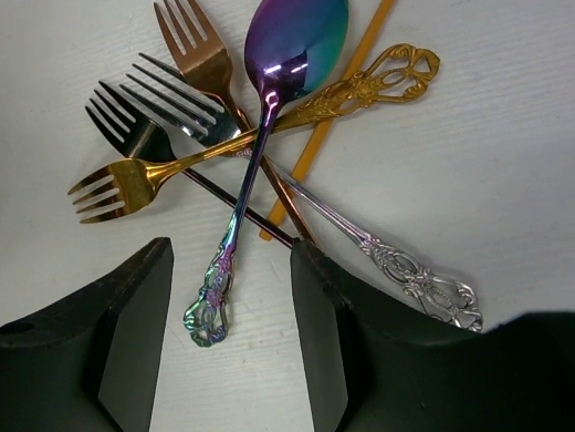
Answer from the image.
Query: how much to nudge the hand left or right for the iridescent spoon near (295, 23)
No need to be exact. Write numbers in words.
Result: twenty-eight millimetres right
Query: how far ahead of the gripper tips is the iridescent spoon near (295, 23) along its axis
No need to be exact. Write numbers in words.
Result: ninety-five millimetres
